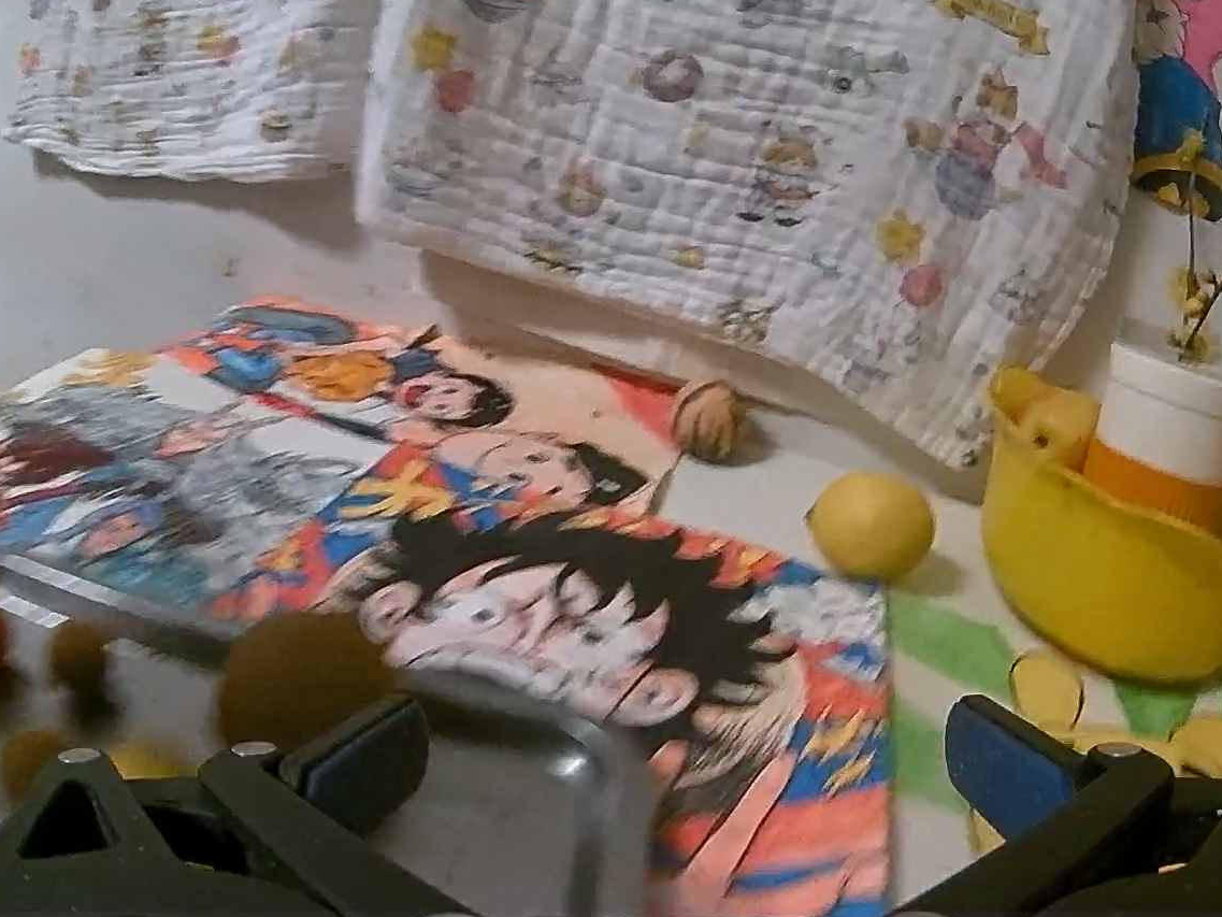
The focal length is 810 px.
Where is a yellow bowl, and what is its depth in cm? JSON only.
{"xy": [1127, 596], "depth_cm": 32.9}
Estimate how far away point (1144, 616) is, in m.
0.329
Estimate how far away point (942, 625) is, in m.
0.382
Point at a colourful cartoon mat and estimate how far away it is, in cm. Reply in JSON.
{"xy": [485, 509], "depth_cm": 39.4}
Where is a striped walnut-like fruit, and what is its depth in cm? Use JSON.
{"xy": [708, 418], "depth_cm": 48.3}
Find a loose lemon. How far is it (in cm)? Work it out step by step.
Pixel: (872, 520)
Edge pixels: (821, 493), (923, 561)
Apparent size = √((923 − 821)² + (561 − 493)²) = 123 px
Real size ≈ 6.2 cm
Depth = focal length × real size / apparent size = 810 × 6.2 / 123 = 40.8 cm
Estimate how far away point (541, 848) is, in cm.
22.1
